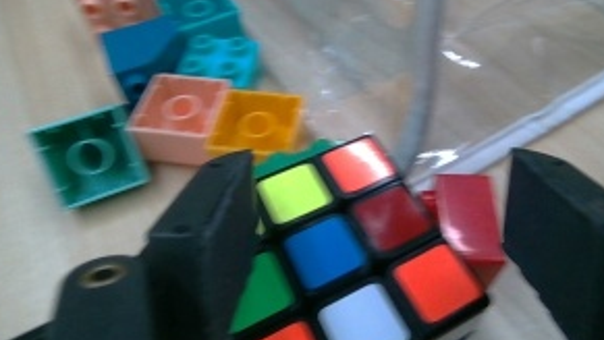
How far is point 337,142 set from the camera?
195mm

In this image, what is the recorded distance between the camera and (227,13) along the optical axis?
0.719 feet

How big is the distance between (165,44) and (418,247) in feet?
0.453

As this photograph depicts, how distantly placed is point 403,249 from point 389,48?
0.463ft

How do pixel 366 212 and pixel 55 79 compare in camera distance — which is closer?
pixel 366 212

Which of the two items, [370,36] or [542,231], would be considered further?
[370,36]

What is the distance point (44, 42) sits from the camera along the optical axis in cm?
24.9

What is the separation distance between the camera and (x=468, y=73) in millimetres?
218

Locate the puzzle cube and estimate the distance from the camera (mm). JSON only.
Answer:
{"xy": [349, 264], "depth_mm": 120}

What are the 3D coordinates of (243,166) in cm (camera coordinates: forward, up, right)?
(9.0, 0.1, -1.1)

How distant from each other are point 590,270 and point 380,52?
0.601 ft

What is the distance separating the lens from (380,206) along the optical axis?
0.426 feet

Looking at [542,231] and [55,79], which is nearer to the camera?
[542,231]

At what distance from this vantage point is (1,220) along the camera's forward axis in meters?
0.186

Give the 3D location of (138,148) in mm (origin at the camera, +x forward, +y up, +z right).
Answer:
(186, 9, -65)

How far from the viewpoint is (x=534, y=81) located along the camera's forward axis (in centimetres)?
21.2

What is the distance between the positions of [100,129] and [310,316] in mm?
117

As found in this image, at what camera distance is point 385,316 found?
0.364ft
